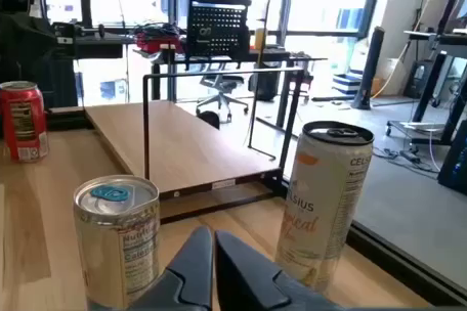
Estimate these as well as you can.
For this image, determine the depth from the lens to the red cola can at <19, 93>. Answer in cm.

Approx. 49.5 centimetres.

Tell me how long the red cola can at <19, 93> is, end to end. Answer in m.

Approx. 0.125 metres.

